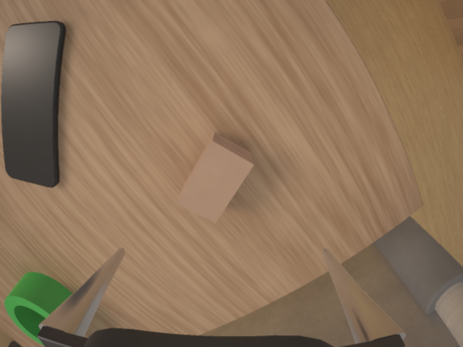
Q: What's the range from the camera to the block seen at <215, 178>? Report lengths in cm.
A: It's about 19.0 centimetres away.
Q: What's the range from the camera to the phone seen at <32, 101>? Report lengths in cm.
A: It's about 18.8 centimetres away.
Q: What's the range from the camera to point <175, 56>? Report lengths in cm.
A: It's about 18.8 centimetres away.
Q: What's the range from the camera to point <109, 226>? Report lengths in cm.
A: It's about 24.0 centimetres away.
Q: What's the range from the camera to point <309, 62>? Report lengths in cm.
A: It's about 18.9 centimetres away.
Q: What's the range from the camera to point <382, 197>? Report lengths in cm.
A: It's about 23.2 centimetres away.
